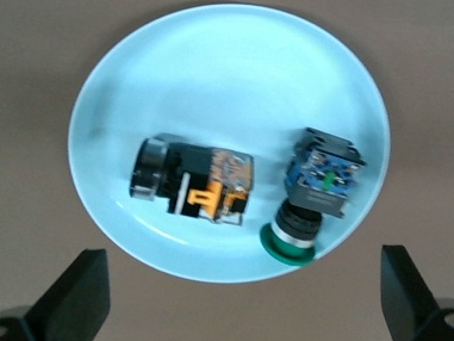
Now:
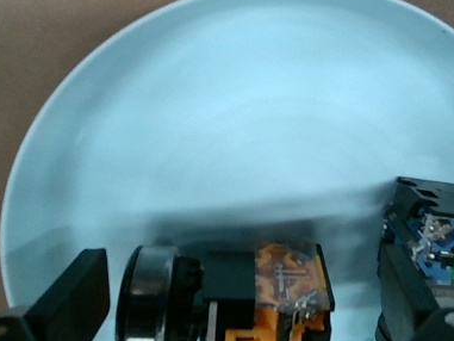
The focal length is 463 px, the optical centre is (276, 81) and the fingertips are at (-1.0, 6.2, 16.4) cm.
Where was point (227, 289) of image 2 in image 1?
[194, 168]
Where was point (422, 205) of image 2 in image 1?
[313, 144]
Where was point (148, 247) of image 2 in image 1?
[152, 139]
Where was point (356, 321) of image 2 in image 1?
[267, 208]
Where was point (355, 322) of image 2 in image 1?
[266, 208]
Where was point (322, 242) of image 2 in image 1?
[254, 155]
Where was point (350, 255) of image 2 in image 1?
[270, 167]
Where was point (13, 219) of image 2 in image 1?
[77, 120]
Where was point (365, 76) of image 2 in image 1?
[297, 66]
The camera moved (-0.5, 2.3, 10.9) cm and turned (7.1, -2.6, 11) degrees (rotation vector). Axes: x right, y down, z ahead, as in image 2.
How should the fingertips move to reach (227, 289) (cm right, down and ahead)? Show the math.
Match in image 1: (194, 168)
Lens distortion: small
With the camera's turn undone = (194, 168) rotated by (-7.1, 2.6, -11) degrees = (237, 241)
Parallax in y = 241 - 289 = -48 px
Pixels from centre = 241 - 81 = 160 px
Depth = (focal length * move down - pixels from centre * move ahead) / parallax = (463 * 2.3 - 160 * 10.9) / (-48) = (1064.9 - 1744) / (-48) = -679.1 / (-48) = 14.1 cm
Right of the camera = (x - centre x) * depth / focal length = (227 - 276) * 14.1 / 463 = -1.5 cm
Down from the camera = (y - centre y) * depth / focal length = (289 - 81) * 14.1 / 463 = 6.3 cm
Offset = (right, down, depth) - fingertips = (-1.5, 6.3, 14.1) - (-1.0, 6.2, 16.4) = (-0.5, 0.1, -2.3) cm
Between the fingers? yes
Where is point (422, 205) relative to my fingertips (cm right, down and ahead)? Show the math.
Match in image 1: (313, 144)
Lens distortion: small
With the camera's turn undone = (313, 144) rotated by (-7.1, 2.6, -11) degrees = (353, 193)
Parallax in x = 353 - 422 = -69 px
Pixels from centre = 353 - 276 = 77 px
Depth = (focal length * move right - pixels from centre * move ahead) / parallax = (463 * (-0.5) - 77 * 10.9) / (-69) = (-231.5 - 839.3) / (-69) = -1070.8 / (-69) = 15.5 cm
Right of the camera = (x - centre x) * depth / focal length = (422 - 276) * 15.5 / 463 = 4.9 cm
Down from the camera = (y - centre y) * depth / focal length = (205 - 81) * 15.5 / 463 = 4.2 cm
Offset = (right, down, depth) - fingertips = (4.9, 4.2, 15.5) - (-1.0, 6.2, 16.4) = (5.9, -2.0, -0.9) cm
Between the fingers? no
